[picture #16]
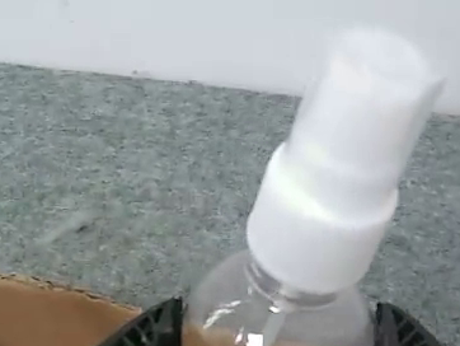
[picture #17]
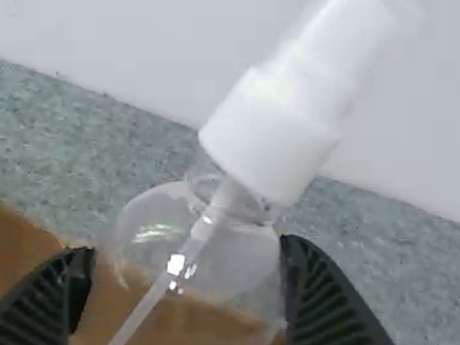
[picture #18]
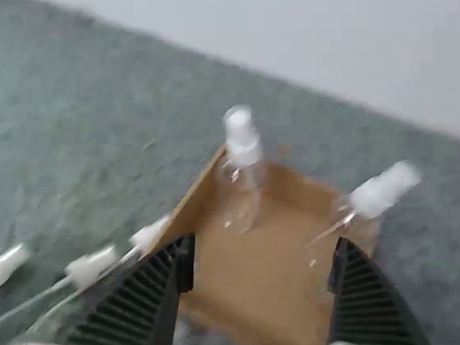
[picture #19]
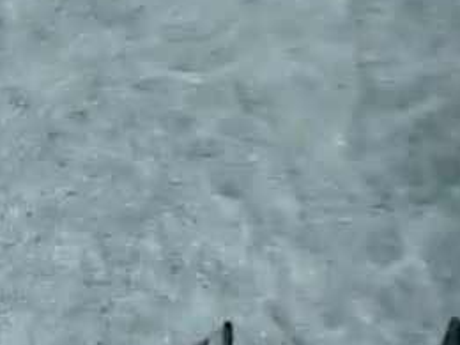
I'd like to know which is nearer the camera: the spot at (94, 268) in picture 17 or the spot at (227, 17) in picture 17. The spot at (94, 268) in picture 17.
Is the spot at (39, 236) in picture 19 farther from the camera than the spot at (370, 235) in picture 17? No.
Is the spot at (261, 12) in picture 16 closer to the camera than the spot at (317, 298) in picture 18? Yes.
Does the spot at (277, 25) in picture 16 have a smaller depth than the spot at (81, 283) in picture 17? No.
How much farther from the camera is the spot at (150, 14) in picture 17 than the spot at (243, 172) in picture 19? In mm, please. 51 millimetres.
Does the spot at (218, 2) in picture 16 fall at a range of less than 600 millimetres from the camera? Yes.
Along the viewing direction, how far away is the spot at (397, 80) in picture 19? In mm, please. 236 millimetres.
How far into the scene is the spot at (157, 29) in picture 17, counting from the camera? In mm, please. 295 millimetres.
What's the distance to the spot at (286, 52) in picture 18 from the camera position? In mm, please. 564 millimetres.
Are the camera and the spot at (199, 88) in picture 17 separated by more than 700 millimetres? No.
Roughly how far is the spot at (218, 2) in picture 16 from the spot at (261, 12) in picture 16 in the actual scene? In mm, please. 20 millimetres.
